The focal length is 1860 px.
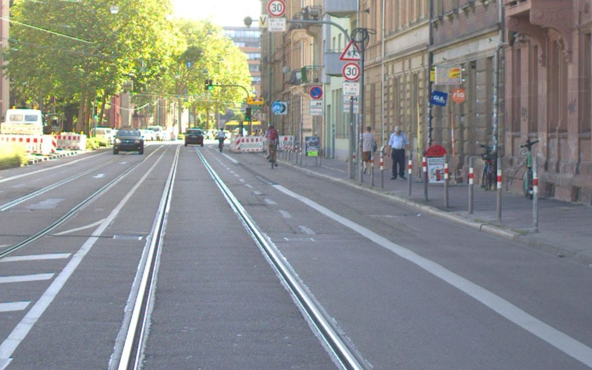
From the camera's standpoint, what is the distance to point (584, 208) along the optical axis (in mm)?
32906

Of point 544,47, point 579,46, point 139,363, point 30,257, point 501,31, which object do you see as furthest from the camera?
point 501,31

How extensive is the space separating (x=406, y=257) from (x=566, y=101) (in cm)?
1910

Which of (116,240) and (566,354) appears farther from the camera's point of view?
(116,240)

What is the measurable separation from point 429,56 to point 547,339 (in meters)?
50.2

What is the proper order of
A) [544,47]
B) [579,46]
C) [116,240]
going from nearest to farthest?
[116,240] < [579,46] < [544,47]

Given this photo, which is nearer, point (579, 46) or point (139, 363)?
point (139, 363)

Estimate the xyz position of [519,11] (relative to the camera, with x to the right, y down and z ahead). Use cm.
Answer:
(542, -418, 4523)

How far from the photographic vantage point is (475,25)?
52.9m

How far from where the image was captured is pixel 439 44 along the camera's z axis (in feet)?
195

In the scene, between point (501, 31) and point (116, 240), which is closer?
point (116, 240)

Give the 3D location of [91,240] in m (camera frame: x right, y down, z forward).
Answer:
(-2.58, 0.70, 23.42)

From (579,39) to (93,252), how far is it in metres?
19.6

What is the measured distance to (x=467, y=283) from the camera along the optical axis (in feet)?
59.8

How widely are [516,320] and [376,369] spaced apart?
3.59 meters

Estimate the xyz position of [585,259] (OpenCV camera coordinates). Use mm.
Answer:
(3375, 858, 21759)

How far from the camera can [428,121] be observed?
209ft

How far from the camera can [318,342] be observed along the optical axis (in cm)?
1317

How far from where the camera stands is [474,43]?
174 ft

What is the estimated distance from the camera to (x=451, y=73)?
55.0 metres

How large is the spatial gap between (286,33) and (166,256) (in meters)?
37.8

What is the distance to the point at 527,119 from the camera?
146 ft

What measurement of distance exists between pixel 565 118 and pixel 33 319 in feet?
89.3
